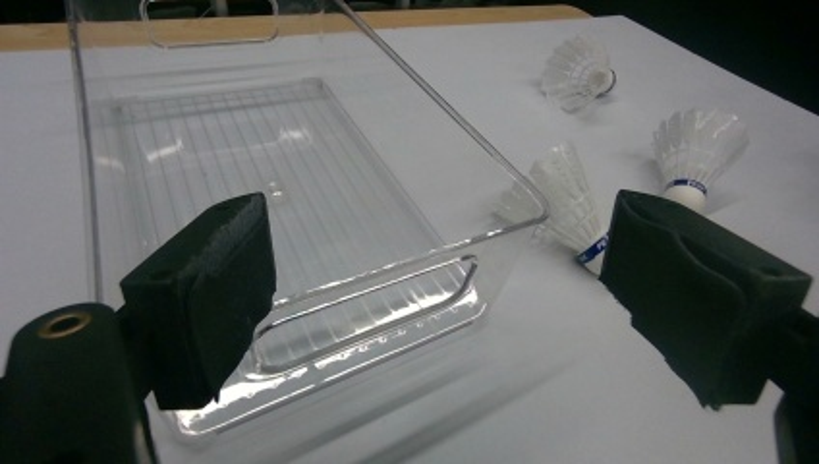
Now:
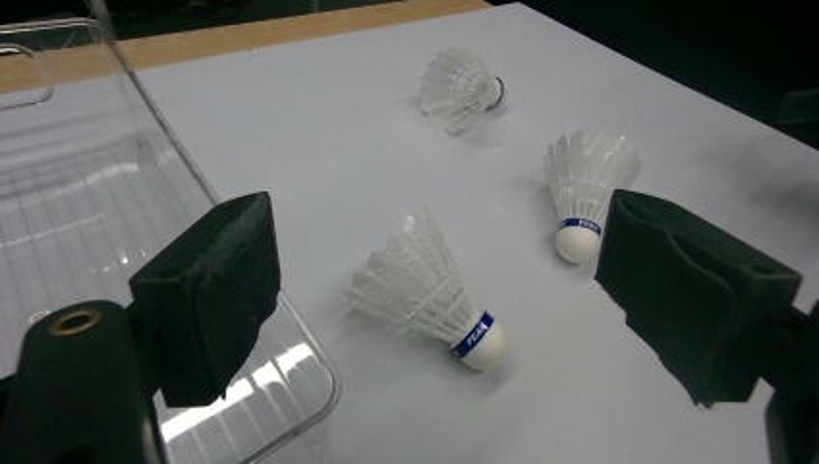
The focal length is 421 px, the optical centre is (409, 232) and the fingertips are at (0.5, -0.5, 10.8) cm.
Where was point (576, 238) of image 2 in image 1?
[684, 195]
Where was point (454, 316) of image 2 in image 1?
[585, 227]
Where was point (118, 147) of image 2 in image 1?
[308, 85]
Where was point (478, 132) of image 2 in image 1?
[589, 113]
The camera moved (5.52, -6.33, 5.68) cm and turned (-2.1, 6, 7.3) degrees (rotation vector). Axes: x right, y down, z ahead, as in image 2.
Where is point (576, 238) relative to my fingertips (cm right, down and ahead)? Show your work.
Match in image 1: (684, 195)
Lens distortion: small
Without the rotation = (684, 195) rotated by (2.1, -6, -7.3) degrees = (619, 152)
Disparity in y = 152 - 238 = -86 px
Pixels from centre = 152 - 232 = -80 px
Depth = (focal length * move down - pixels from centre * move ahead) / disparity = (421 * (-6.33) - (-80) * 5.68) / (-86) = (-2664.93 - (-454.4)) / (-86) = -2210.53 / (-86) = 25.7 cm
Right of the camera = (x - centre x) * depth / focal length = (576 - 409) * 25.7 / 421 = 10.2 cm
Down from the camera = (y - centre y) * depth / focal length = (238 - 232) * 25.7 / 421 = 0.4 cm
Offset = (right, down, depth) - fingertips = (10.2, 0.4, 25.7) - (0.5, -0.5, 10.8) = (9.7, 0.9, 14.9) cm
Between the fingers? no
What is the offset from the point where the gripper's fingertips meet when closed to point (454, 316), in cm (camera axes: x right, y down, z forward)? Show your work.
Match in image 1: (585, 227)
Lens distortion: small
Without the rotation = (585, 227) rotated by (2.1, -6, -7.3) degrees = (533, 193)
Disparity in y = 193 - 316 = -123 px
Pixels from centre = 193 - 232 = -39 px
Depth = (focal length * move down - pixels from centre * move ahead) / disparity = (421 * (-6.33) - (-39) * 5.68) / (-123) = (-2664.93 - (-221.52)) / (-123) = -2443.41 / (-123) = 19.9 cm
Right of the camera = (x - centre x) * depth / focal length = (454 - 409) * 19.9 / 421 = 2.1 cm
Down from the camera = (y - centre y) * depth / focal length = (316 - 232) * 19.9 / 421 = 4.0 cm
Offset = (right, down, depth) - fingertips = (2.1, 4.0, 19.9) - (0.5, -0.5, 10.8) = (1.6, 4.5, 9.1) cm
Between the fingers? no
